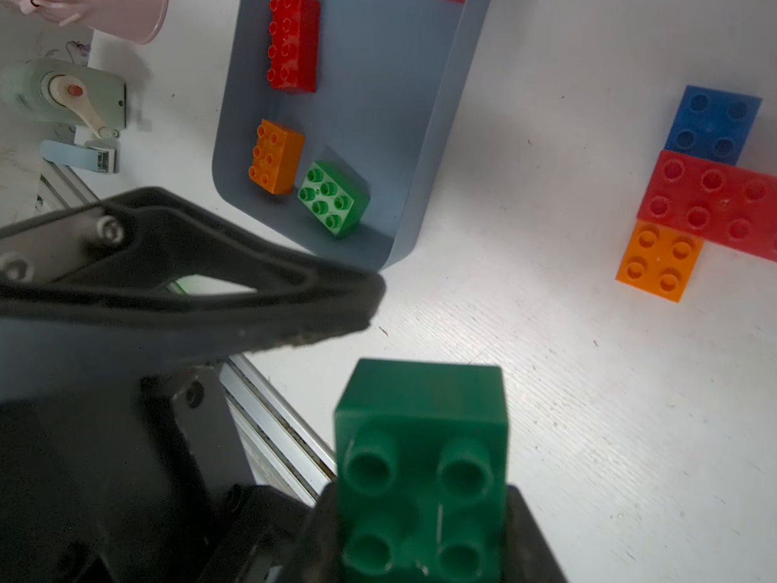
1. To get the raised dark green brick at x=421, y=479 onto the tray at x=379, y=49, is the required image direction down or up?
up
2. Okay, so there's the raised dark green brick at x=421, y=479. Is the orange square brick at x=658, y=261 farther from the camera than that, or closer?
farther
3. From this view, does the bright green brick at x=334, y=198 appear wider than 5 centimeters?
no
